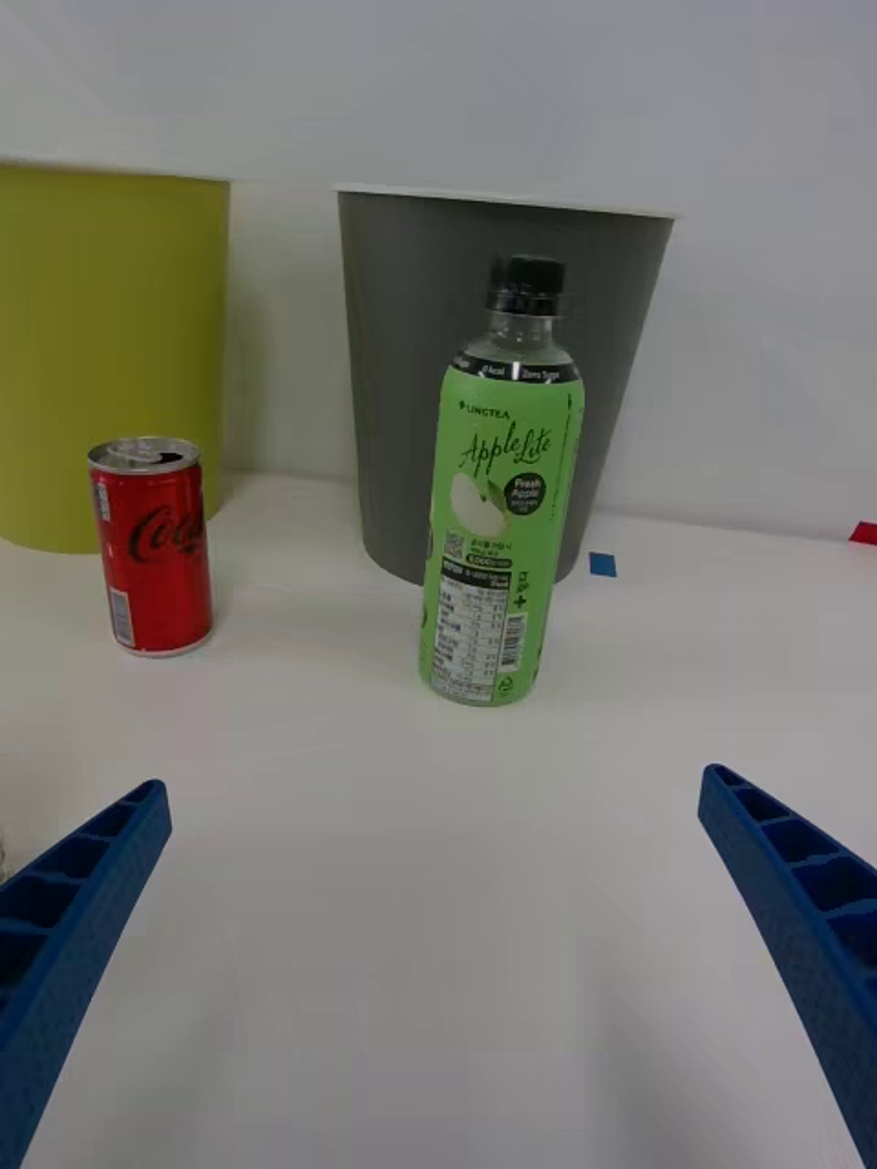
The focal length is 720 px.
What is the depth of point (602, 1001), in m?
0.23
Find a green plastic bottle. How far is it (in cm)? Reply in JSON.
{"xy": [496, 525], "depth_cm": 31.4}
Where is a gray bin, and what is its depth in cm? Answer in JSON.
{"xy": [404, 366], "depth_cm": 40.2}
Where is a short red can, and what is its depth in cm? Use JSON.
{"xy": [148, 547], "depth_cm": 34.5}
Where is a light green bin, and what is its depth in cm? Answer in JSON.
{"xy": [101, 347], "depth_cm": 41.6}
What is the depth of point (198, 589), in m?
0.38
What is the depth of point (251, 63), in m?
0.49
